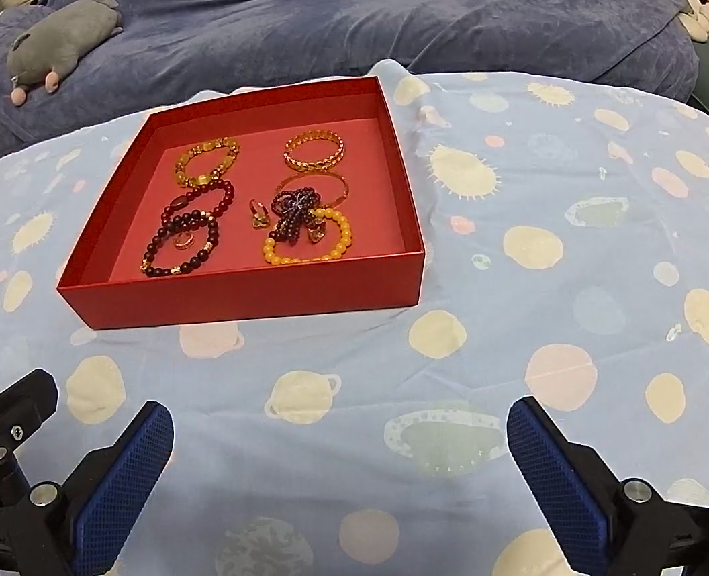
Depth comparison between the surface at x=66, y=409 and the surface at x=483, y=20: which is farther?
The surface at x=483, y=20
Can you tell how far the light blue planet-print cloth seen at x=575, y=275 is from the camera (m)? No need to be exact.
Around 0.27 metres
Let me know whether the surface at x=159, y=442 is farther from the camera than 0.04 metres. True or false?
True
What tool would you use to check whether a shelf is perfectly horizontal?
A spirit level.
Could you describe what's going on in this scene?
An open red box holding several beaded bracelets and other pieces of jewelry sits on a light blue cloth printed with planets and stars. Behind it is a grey-blue covered surface like a sofa or bed, with a grey plush toy at the left. Two dark gripper fingers with blue pads reach in from the bottom of the view.
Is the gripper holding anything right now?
No, it's open and empty.
